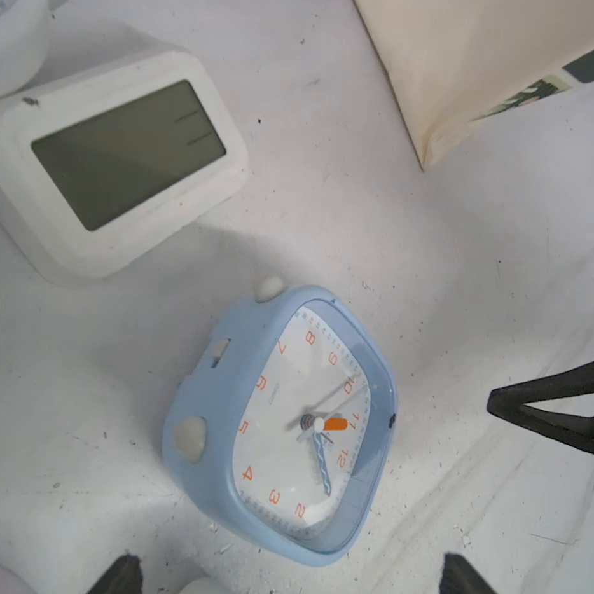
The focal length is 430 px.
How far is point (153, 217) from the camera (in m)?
0.147
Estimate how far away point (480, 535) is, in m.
0.303
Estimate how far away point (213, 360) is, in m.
0.160
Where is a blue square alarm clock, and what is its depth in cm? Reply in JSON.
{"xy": [279, 423], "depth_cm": 16.6}
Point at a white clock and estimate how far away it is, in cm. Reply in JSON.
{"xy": [109, 152], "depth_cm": 14.0}
